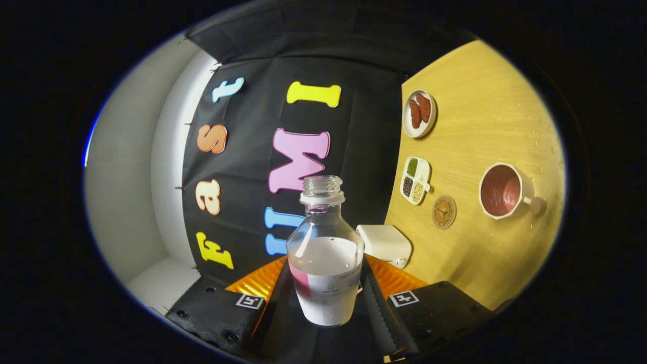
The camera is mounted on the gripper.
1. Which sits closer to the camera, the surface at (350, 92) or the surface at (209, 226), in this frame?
the surface at (350, 92)
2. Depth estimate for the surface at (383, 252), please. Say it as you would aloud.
four hundred forty-five millimetres
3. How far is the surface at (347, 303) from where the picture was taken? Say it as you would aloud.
one hundred fifteen millimetres
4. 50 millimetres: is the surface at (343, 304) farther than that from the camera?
yes
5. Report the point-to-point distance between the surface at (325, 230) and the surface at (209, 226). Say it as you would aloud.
one thousand one hundred eight millimetres
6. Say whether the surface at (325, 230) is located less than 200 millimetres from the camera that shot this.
yes
